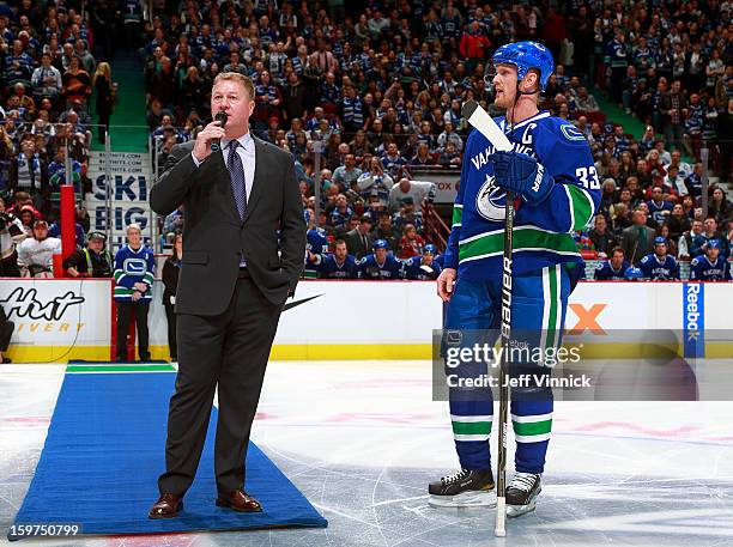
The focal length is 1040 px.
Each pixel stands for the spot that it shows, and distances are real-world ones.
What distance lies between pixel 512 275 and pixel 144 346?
27.9ft

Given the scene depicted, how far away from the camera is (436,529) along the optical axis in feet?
13.0

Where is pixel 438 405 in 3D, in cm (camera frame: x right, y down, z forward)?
(59, 107, 843)

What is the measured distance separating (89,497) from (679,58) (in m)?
19.0

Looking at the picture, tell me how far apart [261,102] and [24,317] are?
20.3 feet

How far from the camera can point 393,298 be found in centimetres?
1277

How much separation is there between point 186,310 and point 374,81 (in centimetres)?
1487

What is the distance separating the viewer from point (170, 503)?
4.04 m

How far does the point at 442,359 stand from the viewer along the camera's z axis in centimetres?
458

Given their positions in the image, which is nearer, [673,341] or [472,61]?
[673,341]

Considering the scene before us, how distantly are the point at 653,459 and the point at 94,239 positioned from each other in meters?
8.56

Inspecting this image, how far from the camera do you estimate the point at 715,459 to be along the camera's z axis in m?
5.69

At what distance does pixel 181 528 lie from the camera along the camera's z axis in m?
3.87

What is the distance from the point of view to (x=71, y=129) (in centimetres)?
1269

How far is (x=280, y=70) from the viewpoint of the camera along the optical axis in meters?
17.8

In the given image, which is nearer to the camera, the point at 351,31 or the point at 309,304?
the point at 309,304

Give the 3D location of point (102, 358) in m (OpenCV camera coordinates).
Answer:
(-3.13, 1.01, 12.34)

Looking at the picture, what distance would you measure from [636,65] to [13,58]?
1222 centimetres

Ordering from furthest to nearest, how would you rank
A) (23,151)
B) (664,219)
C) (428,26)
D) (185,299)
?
(428,26)
(664,219)
(23,151)
(185,299)

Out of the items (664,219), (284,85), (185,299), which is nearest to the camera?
(185,299)

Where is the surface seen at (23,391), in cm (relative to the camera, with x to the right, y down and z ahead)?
(-304, 105, 923)

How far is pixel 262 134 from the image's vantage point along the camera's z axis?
1302cm

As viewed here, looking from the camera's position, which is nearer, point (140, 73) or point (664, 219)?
point (664, 219)
